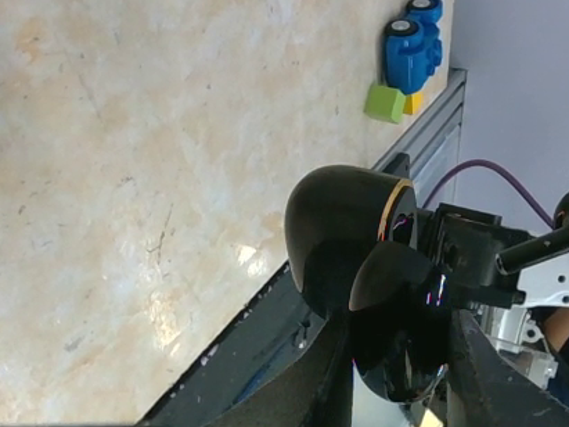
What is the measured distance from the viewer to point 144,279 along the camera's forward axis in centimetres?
32.5

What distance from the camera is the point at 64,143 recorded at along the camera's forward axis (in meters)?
0.263

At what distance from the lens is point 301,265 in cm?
14.7

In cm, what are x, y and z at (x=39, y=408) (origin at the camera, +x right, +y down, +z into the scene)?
(-10.6, 8.6, 28.5)

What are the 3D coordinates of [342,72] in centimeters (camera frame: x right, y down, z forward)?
(4.6, -10.7, 46.1)

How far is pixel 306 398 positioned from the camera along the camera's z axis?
0.295ft

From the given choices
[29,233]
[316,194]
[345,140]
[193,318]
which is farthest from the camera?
[345,140]

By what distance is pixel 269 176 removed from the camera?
0.406m

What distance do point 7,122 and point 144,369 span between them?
0.518 feet

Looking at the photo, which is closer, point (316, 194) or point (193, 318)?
point (316, 194)

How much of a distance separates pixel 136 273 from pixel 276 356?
0.615ft

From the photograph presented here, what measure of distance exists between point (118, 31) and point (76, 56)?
0.023 meters

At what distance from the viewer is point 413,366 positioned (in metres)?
0.128

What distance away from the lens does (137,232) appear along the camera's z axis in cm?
31.2

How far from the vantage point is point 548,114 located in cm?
71.5

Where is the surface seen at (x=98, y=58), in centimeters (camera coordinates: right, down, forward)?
(-7.4, -6.3, 26.7)

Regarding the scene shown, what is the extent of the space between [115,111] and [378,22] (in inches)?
11.20

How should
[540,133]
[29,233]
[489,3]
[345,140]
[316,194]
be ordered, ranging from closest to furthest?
[316,194] < [29,233] < [345,140] < [489,3] < [540,133]

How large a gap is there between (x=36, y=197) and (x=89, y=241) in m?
0.036

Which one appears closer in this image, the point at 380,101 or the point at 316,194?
the point at 316,194

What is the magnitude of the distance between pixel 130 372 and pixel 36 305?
3.13 inches

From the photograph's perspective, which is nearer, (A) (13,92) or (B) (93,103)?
(A) (13,92)

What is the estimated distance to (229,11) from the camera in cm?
33.0
